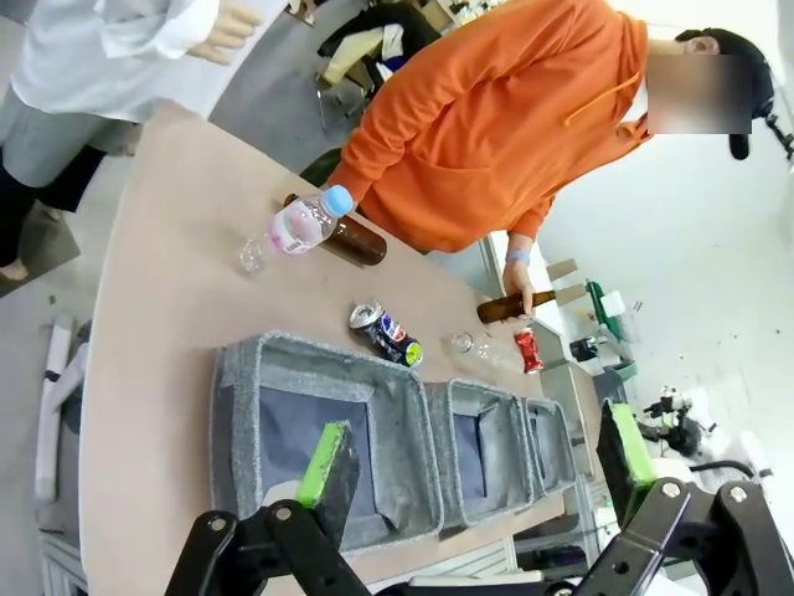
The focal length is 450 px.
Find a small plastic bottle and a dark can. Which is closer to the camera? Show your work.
Small plastic bottle: at (307, 220), depth ≈ 47.3 cm
Dark can: at (374, 323), depth ≈ 64.6 cm
Comparison: 47.3 < 64.6
Closer to the camera: small plastic bottle
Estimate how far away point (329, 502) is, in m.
0.11
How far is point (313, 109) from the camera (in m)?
2.41
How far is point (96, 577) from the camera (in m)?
0.26
